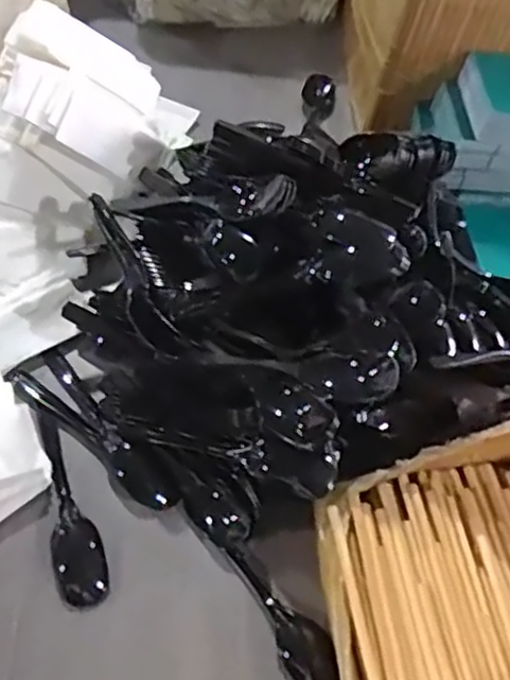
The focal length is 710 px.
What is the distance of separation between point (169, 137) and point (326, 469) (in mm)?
366

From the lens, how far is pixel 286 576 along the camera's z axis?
48.7 centimetres

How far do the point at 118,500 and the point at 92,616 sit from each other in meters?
0.075

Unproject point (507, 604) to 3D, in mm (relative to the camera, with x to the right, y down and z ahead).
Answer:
(147, 155, 446)

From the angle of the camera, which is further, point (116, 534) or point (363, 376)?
point (116, 534)

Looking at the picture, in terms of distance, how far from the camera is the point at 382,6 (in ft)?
2.065

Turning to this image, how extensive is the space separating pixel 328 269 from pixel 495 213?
23.6cm

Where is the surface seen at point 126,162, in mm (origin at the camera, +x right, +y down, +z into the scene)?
(-105, -145, 568)

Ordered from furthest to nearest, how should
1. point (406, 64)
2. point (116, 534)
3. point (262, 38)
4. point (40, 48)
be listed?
1. point (262, 38)
2. point (406, 64)
3. point (40, 48)
4. point (116, 534)

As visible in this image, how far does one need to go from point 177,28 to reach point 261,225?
0.421 meters

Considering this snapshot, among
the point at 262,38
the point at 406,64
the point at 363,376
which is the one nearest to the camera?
the point at 363,376

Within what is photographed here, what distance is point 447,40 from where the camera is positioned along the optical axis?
0.612m

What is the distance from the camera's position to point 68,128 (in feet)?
1.760

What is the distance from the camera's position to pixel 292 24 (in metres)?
0.827

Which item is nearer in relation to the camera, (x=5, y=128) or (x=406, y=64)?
(x=5, y=128)

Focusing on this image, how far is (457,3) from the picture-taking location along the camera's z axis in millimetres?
584

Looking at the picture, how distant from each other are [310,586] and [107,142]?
0.361 m

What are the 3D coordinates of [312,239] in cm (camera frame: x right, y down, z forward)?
(3.8, -6.9, 48.4)

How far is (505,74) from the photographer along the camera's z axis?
1.986ft

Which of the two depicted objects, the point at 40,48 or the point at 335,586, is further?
the point at 40,48

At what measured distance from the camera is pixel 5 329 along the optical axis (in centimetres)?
53.2

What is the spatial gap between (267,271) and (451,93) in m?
0.277

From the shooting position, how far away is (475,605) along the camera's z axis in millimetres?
443
